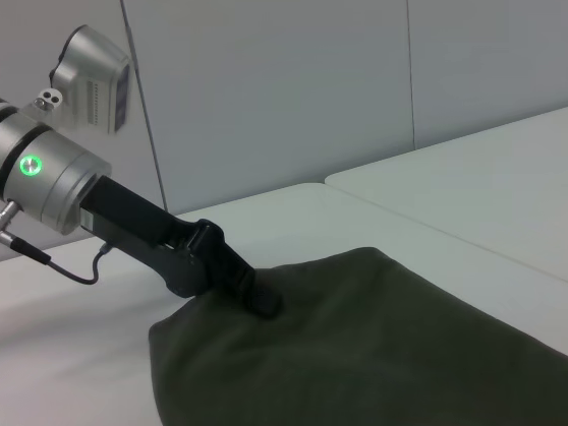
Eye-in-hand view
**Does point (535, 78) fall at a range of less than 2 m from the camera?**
Yep.

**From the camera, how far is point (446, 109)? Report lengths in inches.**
Its depth is about 36.6 in.

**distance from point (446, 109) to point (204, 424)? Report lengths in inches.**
approx 27.2 in

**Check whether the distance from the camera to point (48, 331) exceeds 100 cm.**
Nope.

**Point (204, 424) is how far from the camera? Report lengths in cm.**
Depth: 37.2 cm.

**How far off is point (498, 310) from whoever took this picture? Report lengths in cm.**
I'd estimate 45.4 cm.

